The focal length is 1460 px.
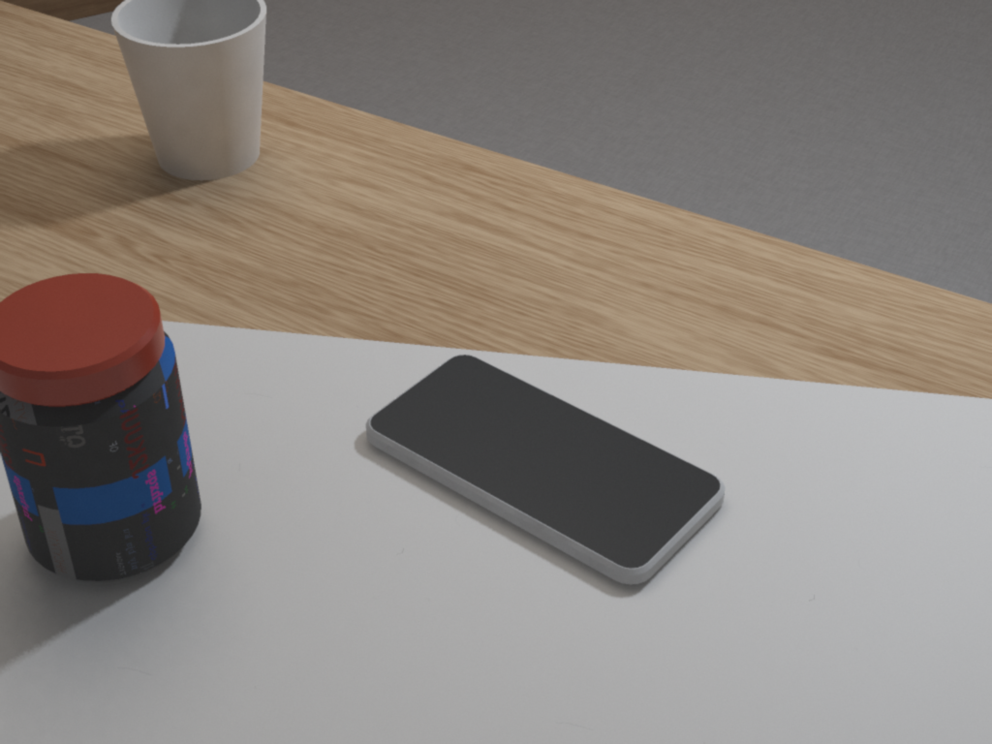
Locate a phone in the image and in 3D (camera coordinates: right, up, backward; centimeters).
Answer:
[548,467], at (2.1, -3.8, -58.3)

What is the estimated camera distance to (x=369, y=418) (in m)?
0.607

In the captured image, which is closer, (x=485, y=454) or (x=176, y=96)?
(x=485, y=454)

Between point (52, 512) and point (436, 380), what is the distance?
0.582 ft

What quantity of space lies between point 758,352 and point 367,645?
23.8 centimetres

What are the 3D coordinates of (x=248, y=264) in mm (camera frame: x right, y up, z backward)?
(-121, 52, -712)

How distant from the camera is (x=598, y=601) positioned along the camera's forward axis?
537 mm

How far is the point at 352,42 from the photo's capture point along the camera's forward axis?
8.958 ft

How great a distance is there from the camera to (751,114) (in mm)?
2506

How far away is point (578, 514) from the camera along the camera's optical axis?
56.1cm

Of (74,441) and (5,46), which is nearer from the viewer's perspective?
(74,441)

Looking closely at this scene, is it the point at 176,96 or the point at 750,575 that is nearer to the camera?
the point at 750,575

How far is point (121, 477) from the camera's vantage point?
20.12 inches

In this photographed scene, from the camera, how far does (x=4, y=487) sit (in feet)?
1.921

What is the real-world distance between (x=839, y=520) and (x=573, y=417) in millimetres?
116

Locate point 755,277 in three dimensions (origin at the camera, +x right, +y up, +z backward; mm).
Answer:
(125, 46, -703)

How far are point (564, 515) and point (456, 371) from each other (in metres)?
0.100

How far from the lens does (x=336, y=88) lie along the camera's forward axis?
2583 millimetres
